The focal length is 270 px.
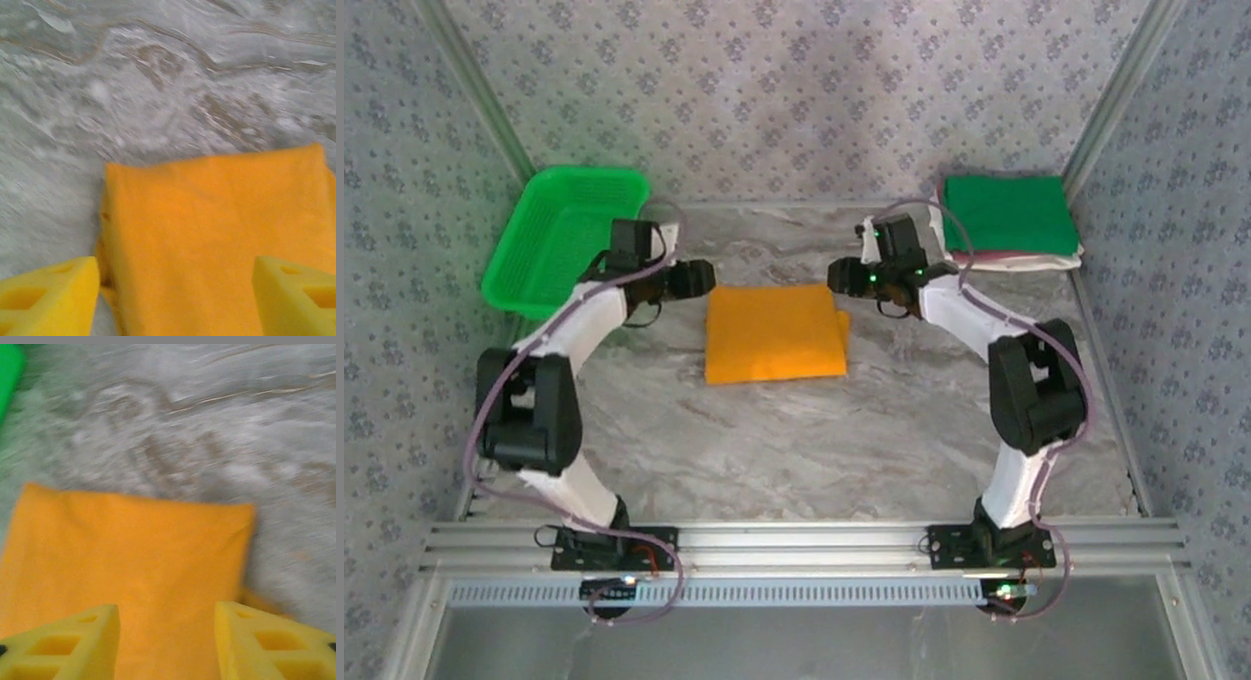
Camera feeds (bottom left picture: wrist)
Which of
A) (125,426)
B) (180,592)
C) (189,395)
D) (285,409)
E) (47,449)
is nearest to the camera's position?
(180,592)

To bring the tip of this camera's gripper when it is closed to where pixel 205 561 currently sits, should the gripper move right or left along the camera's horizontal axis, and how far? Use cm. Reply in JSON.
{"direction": "right", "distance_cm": 2.7}

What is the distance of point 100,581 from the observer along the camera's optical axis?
229 mm

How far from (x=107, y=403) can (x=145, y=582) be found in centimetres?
22.8

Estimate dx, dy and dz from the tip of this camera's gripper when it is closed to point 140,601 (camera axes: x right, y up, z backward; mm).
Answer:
(-20, -31, -111)

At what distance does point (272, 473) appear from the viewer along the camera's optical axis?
21.3 centimetres

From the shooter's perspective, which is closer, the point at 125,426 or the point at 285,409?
the point at 285,409

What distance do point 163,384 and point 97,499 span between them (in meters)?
0.141

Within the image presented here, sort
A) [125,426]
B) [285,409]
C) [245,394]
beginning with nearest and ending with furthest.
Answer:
[285,409]
[245,394]
[125,426]

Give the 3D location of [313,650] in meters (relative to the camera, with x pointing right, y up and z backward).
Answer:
(0.033, -0.031, -0.061)

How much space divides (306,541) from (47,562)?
0.225 meters

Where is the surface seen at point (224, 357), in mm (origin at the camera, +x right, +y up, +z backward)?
(54, 150, -263)

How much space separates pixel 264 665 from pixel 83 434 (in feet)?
1.084

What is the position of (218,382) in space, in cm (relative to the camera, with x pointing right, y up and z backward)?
(4.8, 12.3, -25.9)

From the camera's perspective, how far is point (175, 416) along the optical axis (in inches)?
10.76

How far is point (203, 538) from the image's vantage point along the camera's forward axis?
0.202 meters

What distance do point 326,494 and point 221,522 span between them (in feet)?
0.247

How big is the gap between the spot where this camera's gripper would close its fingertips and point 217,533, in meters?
0.116

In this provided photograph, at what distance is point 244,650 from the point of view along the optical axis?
0.205ft

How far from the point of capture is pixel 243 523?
0.196 meters

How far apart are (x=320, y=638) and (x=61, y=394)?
0.414 metres

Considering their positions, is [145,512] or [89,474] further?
[89,474]

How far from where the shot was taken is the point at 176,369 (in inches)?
11.34

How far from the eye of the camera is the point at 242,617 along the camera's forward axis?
7.9cm

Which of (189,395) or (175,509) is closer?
(175,509)

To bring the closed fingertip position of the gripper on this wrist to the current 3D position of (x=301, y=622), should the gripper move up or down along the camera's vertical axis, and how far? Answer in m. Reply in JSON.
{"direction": "down", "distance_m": 0.037}

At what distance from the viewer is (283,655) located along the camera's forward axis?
5.9cm
